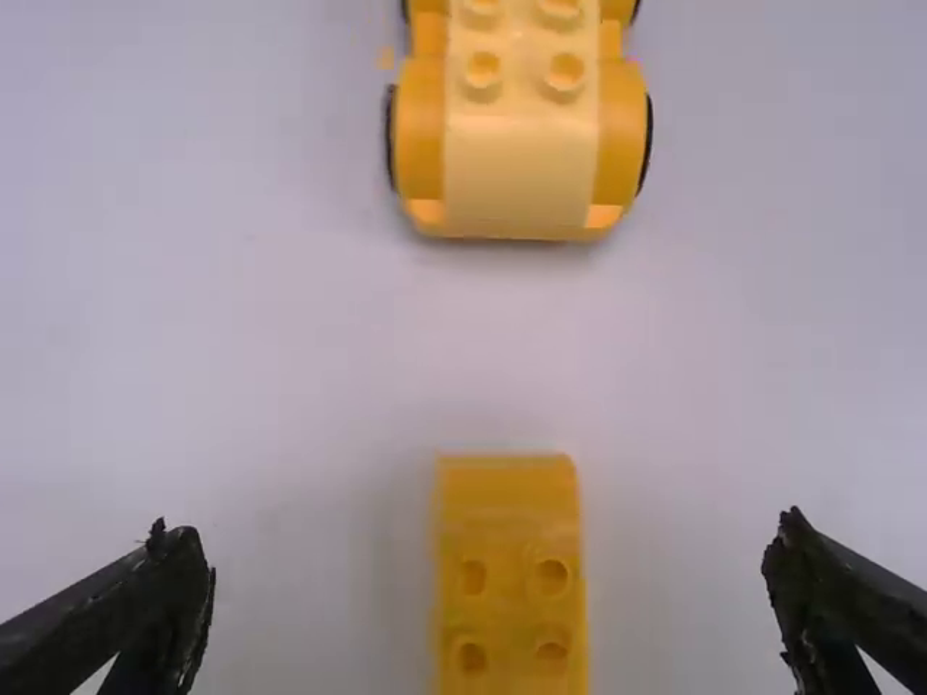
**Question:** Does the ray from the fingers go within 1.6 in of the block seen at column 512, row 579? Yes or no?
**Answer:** Yes

